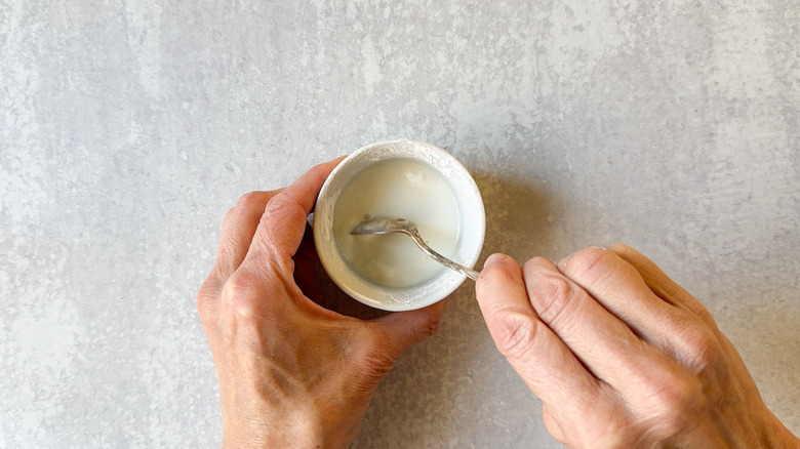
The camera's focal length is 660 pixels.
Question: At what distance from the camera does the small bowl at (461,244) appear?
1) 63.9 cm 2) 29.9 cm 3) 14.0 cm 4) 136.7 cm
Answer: 2)

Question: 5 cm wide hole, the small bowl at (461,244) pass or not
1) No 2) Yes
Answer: 1)

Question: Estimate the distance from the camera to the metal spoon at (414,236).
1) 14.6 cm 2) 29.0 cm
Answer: 2)

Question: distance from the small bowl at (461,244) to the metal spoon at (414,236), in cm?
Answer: 2.3 cm

